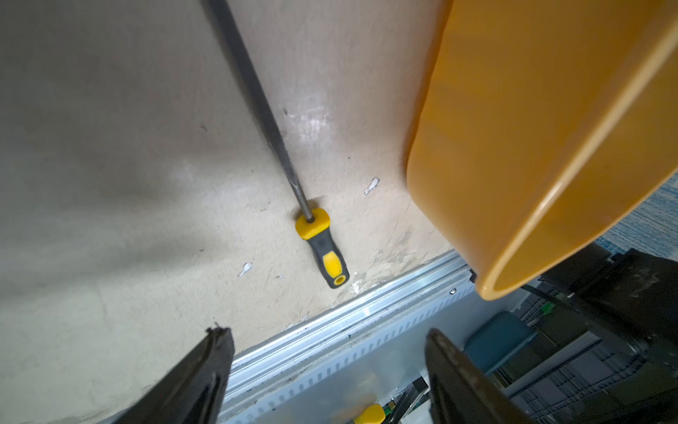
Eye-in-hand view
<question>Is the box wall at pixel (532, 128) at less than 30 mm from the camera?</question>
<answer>No</answer>
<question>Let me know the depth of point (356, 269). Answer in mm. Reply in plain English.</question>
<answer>Relative to the camera, point (356, 269) sits at a depth of 169 mm.</answer>
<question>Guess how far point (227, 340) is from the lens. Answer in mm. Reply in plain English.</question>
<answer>Point (227, 340) has a depth from the camera of 91 mm.</answer>
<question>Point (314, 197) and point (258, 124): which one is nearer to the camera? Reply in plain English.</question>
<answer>Checking point (314, 197) against point (258, 124), the one with less depth is point (258, 124).</answer>
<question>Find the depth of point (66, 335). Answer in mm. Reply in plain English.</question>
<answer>The estimated depth of point (66, 335) from the camera is 98 mm.</answer>
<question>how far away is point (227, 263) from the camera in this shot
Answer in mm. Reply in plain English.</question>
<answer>Point (227, 263) has a depth from the camera of 113 mm.</answer>
